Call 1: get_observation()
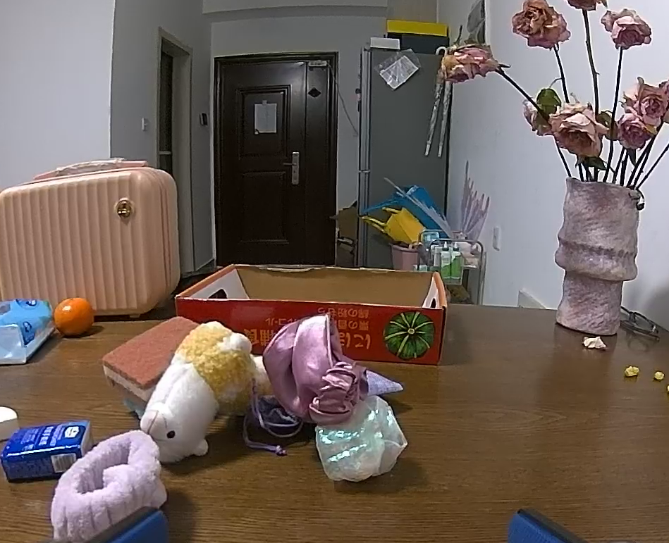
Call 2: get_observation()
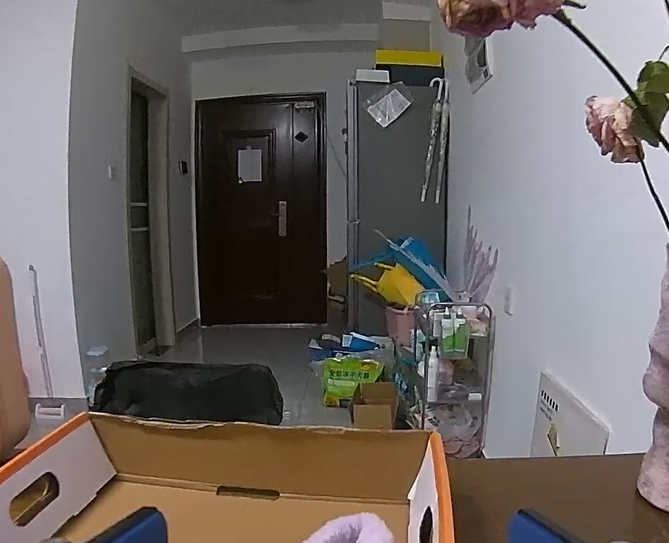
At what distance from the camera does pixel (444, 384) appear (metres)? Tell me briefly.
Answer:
Maybe 1.97m.
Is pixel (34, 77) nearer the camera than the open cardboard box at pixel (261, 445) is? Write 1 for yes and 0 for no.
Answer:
0
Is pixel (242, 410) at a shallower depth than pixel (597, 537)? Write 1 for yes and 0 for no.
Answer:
0
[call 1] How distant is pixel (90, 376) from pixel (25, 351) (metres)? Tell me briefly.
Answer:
0.13m or so.
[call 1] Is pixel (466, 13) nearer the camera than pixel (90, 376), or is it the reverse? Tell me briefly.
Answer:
Pixel (90, 376).
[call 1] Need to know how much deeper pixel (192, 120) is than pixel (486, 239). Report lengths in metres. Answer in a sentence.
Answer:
Pixel (192, 120) sits 2.09m further back.
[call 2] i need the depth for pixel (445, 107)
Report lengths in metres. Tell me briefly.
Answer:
Depth: 2.85m.
